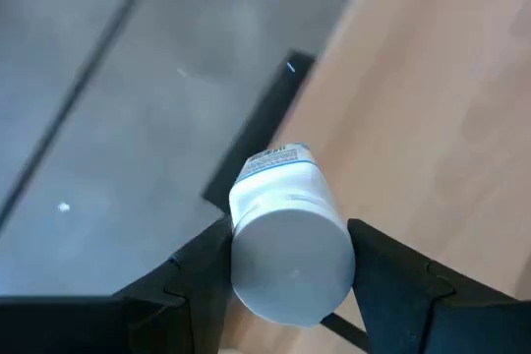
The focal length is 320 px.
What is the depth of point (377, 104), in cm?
25.2
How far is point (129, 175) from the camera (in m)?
1.374
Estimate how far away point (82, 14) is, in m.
1.565
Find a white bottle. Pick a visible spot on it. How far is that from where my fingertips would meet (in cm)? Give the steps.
Where the fingertips would meet: at (295, 235), depth ≈ 11.0 cm
White bottle: at (293, 259), depth ≈ 9.5 cm
Ahead = object depth − fingertip depth = 9.5 − 11.0 = -1.5 cm
Right of the fingertips ≈ -0.2 cm
Down from the fingertips ≈ 0.5 cm
Distance = √(ahead² + right² + down²) = √((-1.5)² + (-0.2)² + 0.5²) = 1.6 cm
